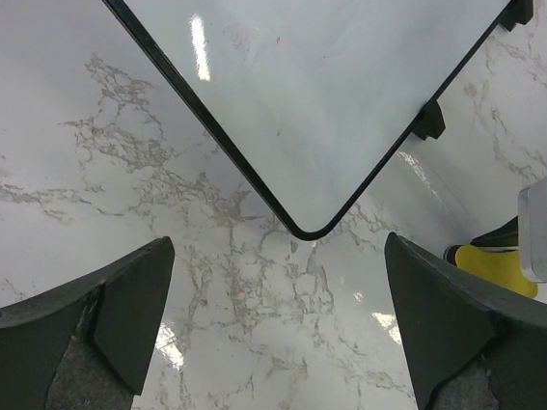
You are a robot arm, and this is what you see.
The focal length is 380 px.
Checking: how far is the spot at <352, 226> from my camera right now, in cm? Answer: It's roughly 28.6cm from the lens.
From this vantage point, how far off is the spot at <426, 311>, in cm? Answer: I'd say 10.6cm.
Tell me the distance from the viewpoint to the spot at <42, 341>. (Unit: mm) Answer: Looks like 71mm.
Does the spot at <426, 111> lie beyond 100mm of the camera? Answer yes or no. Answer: yes
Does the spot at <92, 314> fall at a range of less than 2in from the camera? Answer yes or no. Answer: no
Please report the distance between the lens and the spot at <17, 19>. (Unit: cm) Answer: Approximately 26.3cm.
